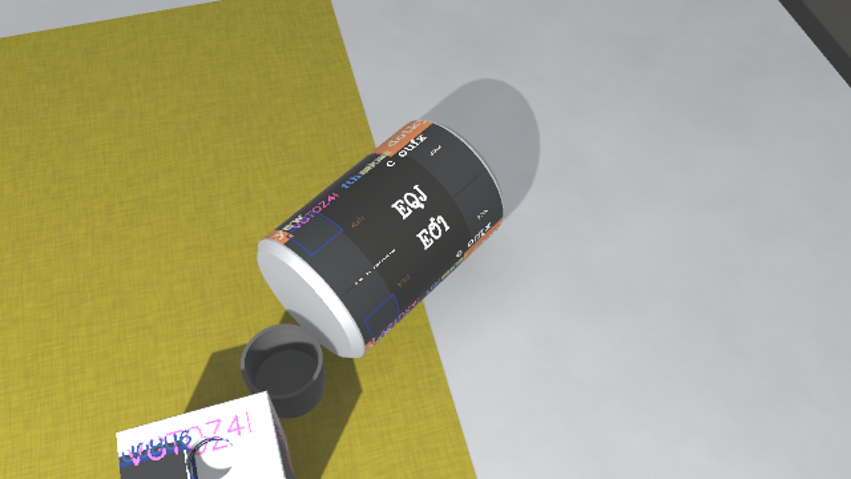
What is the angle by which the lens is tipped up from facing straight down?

~33 degrees

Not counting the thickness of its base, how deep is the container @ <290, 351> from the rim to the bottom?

~23 mm

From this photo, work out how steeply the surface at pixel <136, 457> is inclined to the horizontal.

~0 degrees

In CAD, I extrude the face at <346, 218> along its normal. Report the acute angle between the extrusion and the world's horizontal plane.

~88 degrees

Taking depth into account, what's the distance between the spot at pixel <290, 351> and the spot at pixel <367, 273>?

~74 mm

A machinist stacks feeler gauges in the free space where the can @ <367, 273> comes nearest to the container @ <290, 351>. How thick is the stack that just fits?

~5 mm

